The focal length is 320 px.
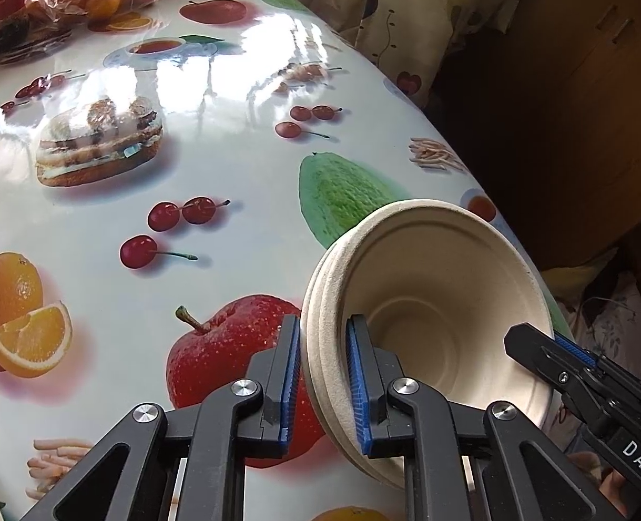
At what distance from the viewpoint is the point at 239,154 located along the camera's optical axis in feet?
0.653

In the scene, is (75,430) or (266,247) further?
(266,247)

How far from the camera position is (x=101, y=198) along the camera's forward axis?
15.1cm

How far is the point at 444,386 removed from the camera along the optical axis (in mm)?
162

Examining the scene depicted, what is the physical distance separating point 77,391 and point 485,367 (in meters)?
0.205

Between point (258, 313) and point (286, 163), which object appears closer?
point (258, 313)

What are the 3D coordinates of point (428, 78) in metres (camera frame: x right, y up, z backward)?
(0.183, 0.303, -0.459)

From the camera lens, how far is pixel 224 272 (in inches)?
6.36

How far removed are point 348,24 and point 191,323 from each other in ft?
2.255

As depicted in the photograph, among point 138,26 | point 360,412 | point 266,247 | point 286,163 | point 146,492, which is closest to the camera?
point 146,492

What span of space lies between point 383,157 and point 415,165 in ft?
0.099

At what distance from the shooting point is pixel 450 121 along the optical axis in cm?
82.9

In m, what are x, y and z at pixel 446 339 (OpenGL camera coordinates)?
(0.071, -0.045, -0.169)

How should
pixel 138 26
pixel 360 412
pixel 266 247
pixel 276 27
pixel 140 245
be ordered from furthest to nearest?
pixel 276 27, pixel 138 26, pixel 266 247, pixel 140 245, pixel 360 412

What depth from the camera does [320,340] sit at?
99 millimetres

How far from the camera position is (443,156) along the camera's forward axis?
0.268 meters

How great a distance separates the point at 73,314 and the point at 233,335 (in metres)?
0.083

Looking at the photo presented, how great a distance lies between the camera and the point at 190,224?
0.544 feet

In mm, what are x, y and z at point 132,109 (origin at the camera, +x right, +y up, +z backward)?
(-136, 106, -185)

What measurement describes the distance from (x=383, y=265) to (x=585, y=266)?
0.887m

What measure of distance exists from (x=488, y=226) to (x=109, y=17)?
0.414 meters

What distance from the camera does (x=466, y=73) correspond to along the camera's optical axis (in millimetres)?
743

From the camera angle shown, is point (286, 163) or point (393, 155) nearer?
point (286, 163)
